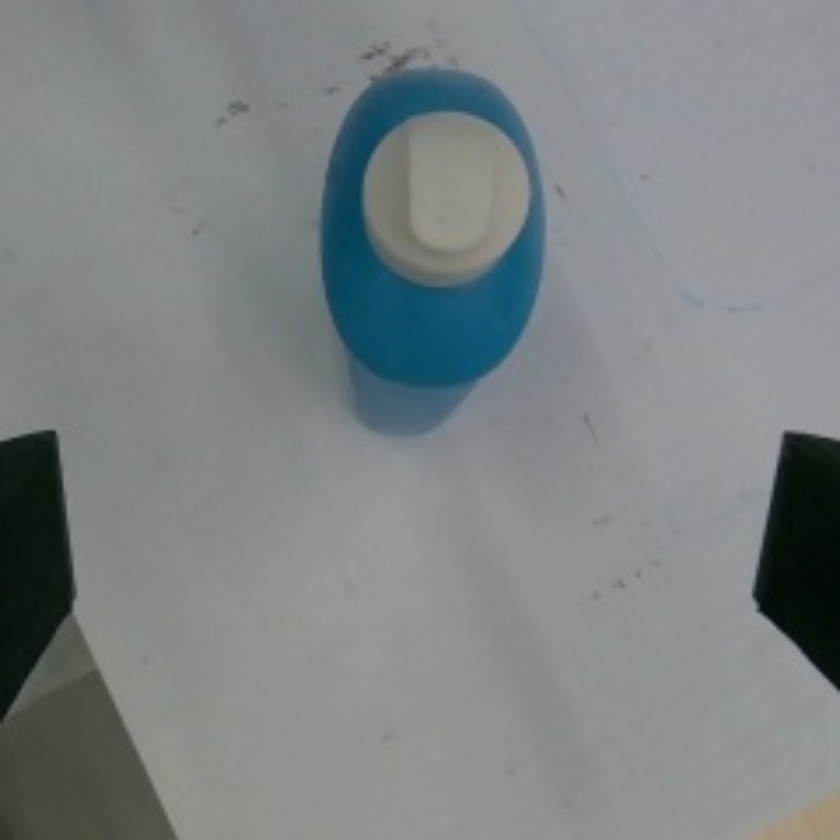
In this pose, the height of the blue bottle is 19.7cm.
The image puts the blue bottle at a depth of 14.0cm.
